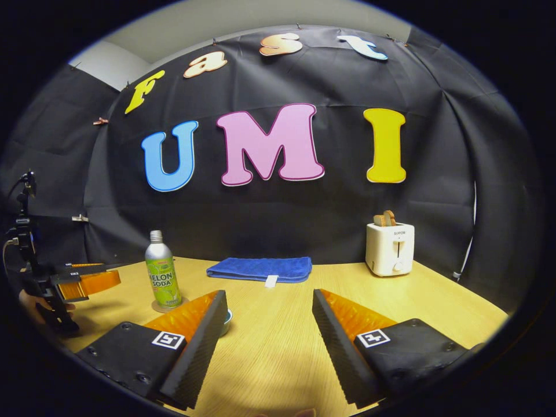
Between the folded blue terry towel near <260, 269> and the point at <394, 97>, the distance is 92.2 cm.
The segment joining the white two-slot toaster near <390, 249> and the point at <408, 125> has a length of 51.1 cm.
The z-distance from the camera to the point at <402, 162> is 54.1 cm.
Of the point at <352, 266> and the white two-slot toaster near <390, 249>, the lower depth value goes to the white two-slot toaster near <390, 249>.
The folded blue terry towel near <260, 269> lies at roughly 63.5 cm from the camera.
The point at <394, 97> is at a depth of 49.5 cm.
